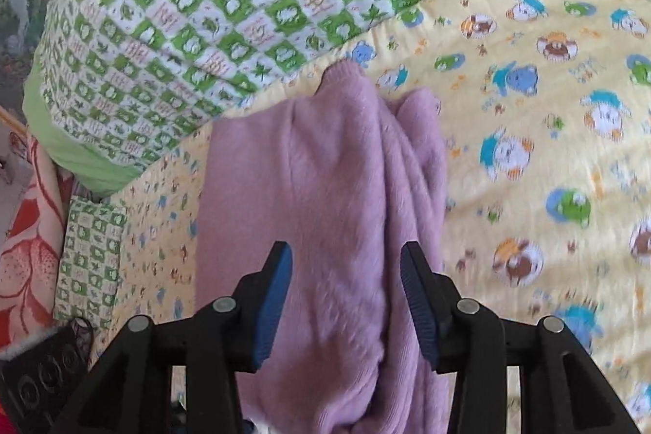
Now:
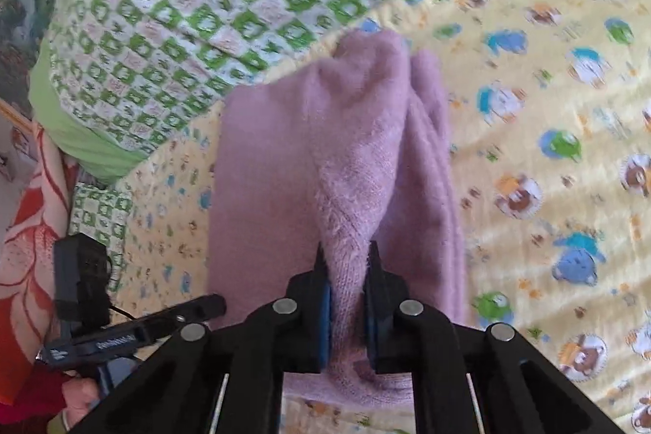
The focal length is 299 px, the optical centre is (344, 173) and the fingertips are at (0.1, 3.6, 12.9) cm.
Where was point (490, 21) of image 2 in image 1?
[496, 52]
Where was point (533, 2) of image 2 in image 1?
[546, 30]
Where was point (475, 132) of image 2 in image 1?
[474, 186]
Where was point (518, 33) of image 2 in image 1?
[528, 68]
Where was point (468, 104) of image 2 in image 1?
[468, 153]
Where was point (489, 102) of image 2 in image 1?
[492, 153]
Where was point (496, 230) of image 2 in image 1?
[491, 297]
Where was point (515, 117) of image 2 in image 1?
[520, 171]
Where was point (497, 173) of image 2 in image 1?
[497, 237]
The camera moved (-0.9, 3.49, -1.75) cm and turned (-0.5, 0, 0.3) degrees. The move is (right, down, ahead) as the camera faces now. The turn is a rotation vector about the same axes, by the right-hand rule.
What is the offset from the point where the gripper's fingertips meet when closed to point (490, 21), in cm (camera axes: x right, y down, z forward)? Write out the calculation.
Match in image 1: (496, 52)
Lens distortion: too large to triangulate
Estimated depth ≈ 20.7 cm
Right of the camera ≈ 12.4 cm
Down from the camera ≈ -12.8 cm
From the fingertips = (right, down, depth) - fingertips = (12.4, -12.8, 20.7) - (0.1, 3.6, 12.9) = (12.3, -16.4, 7.8) cm
If I closed now, would that point be between the fingertips? no
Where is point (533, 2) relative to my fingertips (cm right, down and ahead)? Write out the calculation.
Match in image 1: (546, 30)
Lens distortion: too large to triangulate
Estimated depth ≈ 18.6 cm
Right of the camera ≈ 16.2 cm
Down from the camera ≈ -14.6 cm
From the fingertips = (right, down, depth) - fingertips = (16.2, -14.6, 18.6) - (0.1, 3.6, 12.9) = (16.1, -18.2, 5.7) cm
If I closed now, would that point be between the fingertips? no
